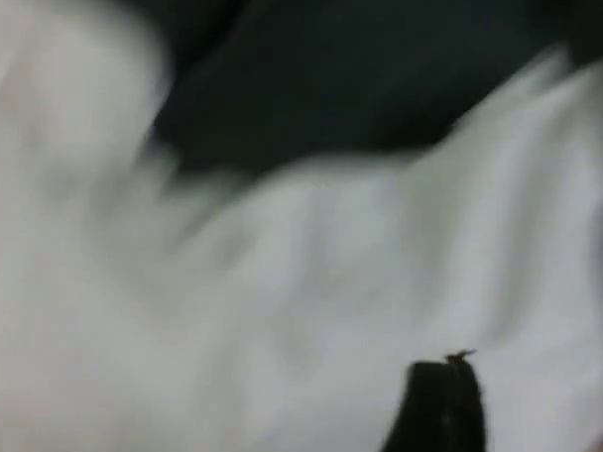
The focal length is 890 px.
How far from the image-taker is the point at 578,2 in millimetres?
355

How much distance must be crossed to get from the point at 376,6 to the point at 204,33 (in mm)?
68

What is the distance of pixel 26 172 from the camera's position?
1.100 ft

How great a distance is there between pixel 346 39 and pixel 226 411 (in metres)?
0.148

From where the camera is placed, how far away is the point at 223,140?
1.114 ft

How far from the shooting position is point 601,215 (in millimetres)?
331

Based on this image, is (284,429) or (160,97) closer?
(284,429)

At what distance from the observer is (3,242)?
1.055ft

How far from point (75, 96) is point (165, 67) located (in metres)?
0.034

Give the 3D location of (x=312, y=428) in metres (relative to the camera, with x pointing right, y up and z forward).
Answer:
(0.004, -0.068, 0.302)

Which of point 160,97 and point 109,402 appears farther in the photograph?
point 160,97

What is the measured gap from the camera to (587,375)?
326 millimetres

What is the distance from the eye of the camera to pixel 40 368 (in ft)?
1.002

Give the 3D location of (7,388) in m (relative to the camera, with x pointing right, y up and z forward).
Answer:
(-0.096, -0.053, 0.307)

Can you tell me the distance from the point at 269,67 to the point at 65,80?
7.5 centimetres

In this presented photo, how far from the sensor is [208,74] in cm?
34.4

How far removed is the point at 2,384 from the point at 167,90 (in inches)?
4.72

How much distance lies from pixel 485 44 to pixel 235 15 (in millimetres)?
99

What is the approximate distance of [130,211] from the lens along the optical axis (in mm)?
334

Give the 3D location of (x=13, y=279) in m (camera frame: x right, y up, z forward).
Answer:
(-0.097, -0.018, 0.316)
